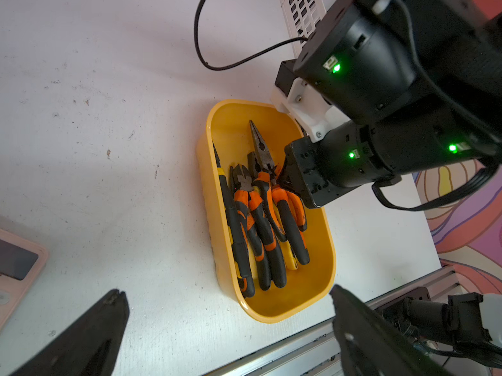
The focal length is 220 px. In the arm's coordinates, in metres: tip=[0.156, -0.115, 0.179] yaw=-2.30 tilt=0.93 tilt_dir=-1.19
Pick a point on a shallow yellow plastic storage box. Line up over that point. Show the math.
Shallow yellow plastic storage box: at (275, 304)
Spot straight below the gripper: (145, 277)
Offset right in the image ≈ 0.139 m
Offset up in the image ≈ -0.030 m
Image right, in the arm's axes = (cos(yaw), sin(yaw)) = (cos(-2.30), sin(-2.30)) = (-0.666, -0.746)
Image up, in the arm's axes = (-sin(yaw), cos(yaw)) = (0.746, -0.666)
Move = offset right · image right + offset up · image up = 0.139 · (-0.666, -0.746) + (-0.030) · (0.746, -0.666) = (-0.115, -0.084) m
Target = tip + move = (0.156, -0.115) + (-0.115, -0.084) = (0.041, -0.199) m
Distance to move = √((-0.115)² + (-0.084)²) = 0.142 m
Lined up to begin with (within 0.02 m)? 0.142 ≥ 0.02, so no
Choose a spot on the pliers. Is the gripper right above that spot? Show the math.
Pliers: at (248, 199)
Spot straight below the gripper: (145, 277)
Offset right in the image ≈ 0.116 m
Offset up in the image ≈ 0.088 m
Image right, in the arm's axes = (cos(yaw), sin(yaw)) = (cos(-2.30), sin(-2.30)) = (-0.666, -0.746)
Image up, in the arm's axes = (-sin(yaw), cos(yaw)) = (0.746, -0.666)
Move = offset right · image right + offset up · image up = 0.116 · (-0.666, -0.746) + 0.088 · (0.746, -0.666) = (-0.012, -0.145) m
Target = tip + move = (0.156, -0.115) + (-0.012, -0.145) = (0.144, -0.260) m
Distance to move = √((-0.012)² + (-0.145)²) = 0.145 m
Lined up (within 0.02 m)? 0.145 ≥ 0.02, so no
